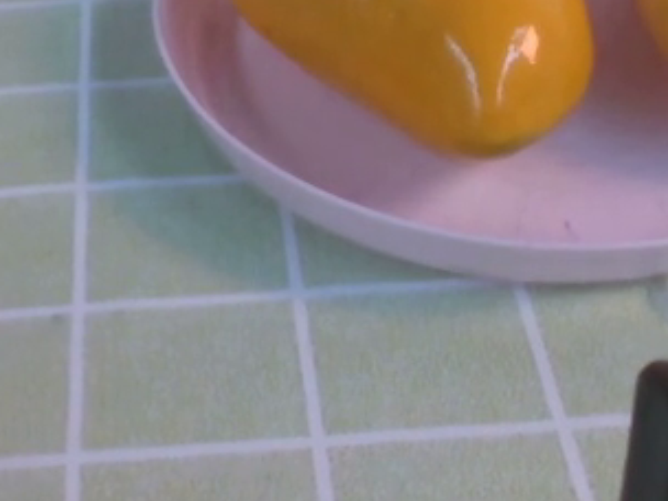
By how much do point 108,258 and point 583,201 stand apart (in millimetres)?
111

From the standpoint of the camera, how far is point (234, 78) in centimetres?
33.7

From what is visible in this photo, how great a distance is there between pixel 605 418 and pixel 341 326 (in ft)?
0.19

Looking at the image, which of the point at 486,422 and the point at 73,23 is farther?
the point at 73,23

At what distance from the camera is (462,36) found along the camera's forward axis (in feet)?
0.95

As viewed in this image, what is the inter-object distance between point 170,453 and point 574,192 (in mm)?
117

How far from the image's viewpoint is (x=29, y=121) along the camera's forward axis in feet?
1.10

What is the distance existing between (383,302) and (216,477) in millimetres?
58

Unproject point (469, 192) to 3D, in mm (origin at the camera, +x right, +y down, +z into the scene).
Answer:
(32, -14, 318)

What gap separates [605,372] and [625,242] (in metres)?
0.03

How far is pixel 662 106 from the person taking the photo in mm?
341

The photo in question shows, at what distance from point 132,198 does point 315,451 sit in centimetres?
8.5

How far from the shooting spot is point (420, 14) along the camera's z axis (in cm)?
29.6

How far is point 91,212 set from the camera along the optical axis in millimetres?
313

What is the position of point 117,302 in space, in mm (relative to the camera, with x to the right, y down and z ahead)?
(-48, 12, 292)

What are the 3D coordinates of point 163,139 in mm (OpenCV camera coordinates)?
(-43, -28, 332)

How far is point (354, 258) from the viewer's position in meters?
0.30

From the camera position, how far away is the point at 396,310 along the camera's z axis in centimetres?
29.3

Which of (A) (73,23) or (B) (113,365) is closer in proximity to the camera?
(B) (113,365)

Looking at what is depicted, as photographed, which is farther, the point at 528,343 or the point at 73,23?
the point at 73,23

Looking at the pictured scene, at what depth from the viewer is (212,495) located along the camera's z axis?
0.845 feet
